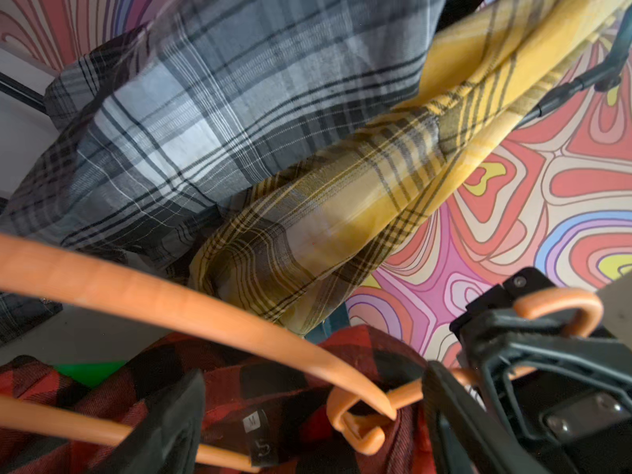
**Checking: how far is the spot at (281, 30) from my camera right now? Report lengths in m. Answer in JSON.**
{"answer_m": 0.118}

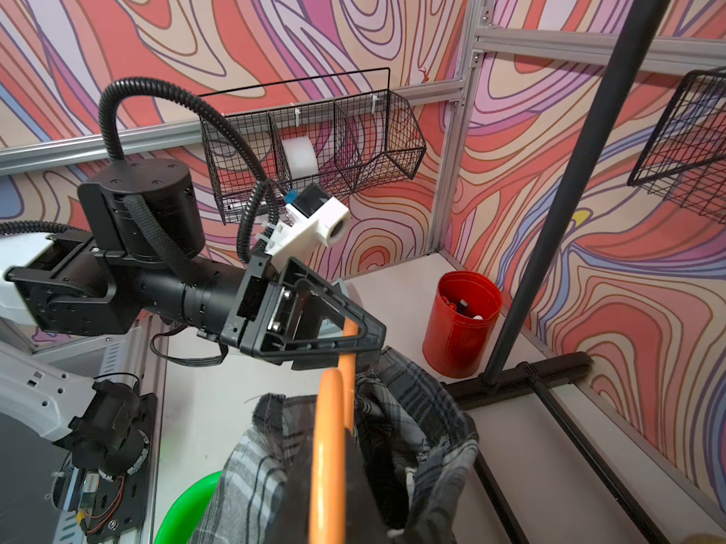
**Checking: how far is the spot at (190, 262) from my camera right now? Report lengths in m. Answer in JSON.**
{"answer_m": 0.217}

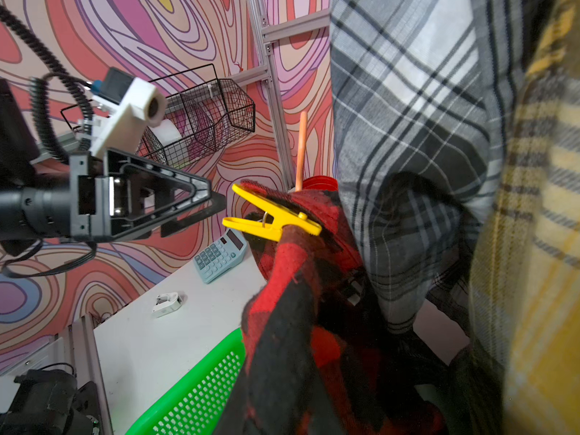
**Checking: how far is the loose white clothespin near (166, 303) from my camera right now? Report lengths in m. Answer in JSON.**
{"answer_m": 0.555}

